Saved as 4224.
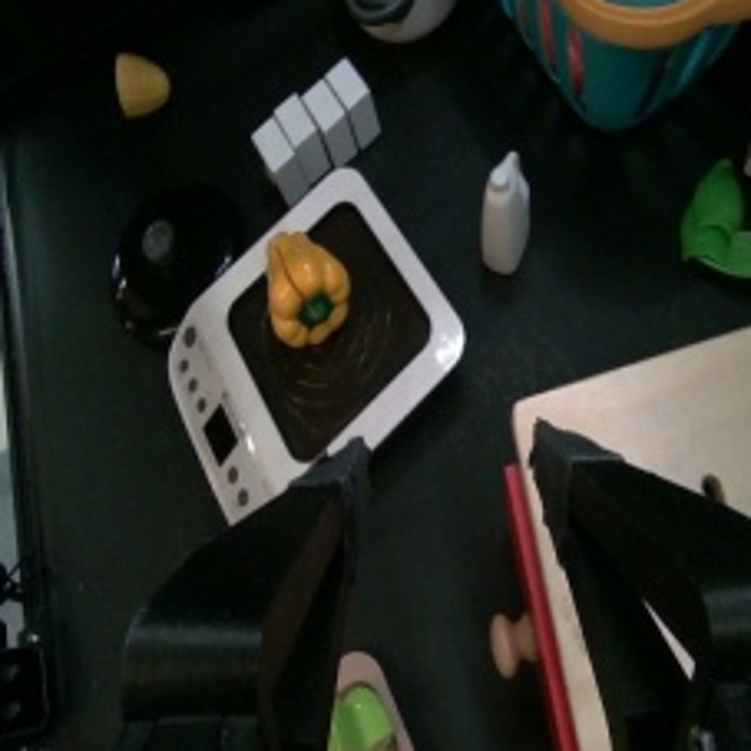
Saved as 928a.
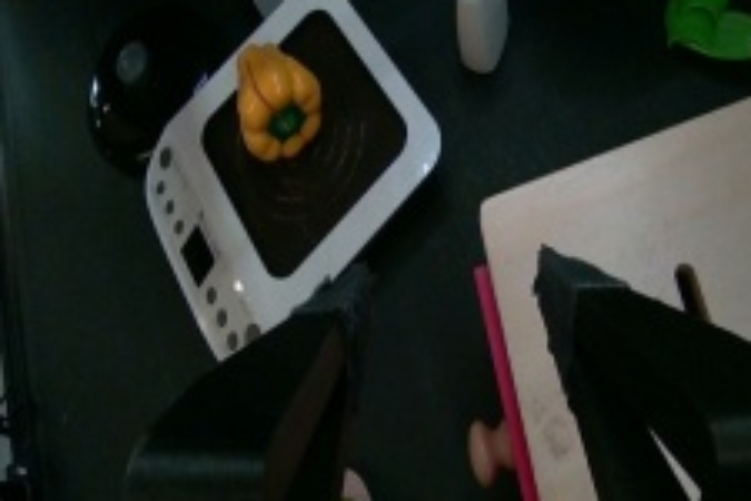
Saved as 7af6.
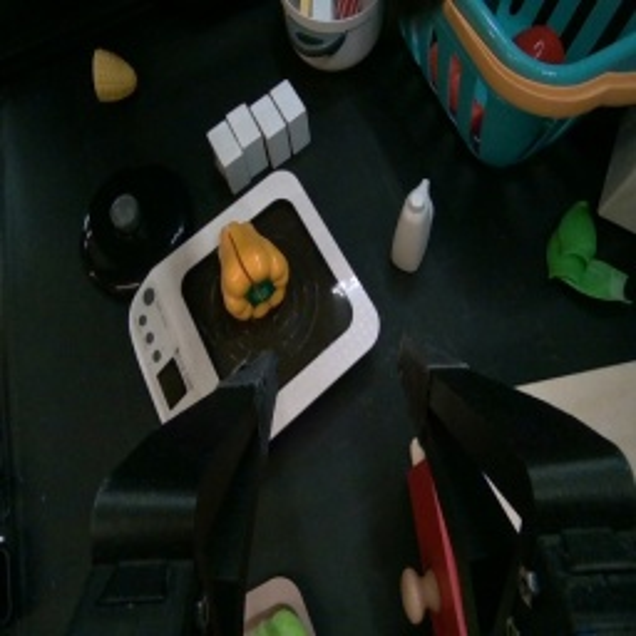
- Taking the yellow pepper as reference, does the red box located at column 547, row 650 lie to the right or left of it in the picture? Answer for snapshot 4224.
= right
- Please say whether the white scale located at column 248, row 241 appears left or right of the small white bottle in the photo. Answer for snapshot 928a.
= left
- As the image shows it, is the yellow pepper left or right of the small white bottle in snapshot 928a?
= left
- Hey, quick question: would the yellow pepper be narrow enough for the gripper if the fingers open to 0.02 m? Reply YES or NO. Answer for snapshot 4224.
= NO
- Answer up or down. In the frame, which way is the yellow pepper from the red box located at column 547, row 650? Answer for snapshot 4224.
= up
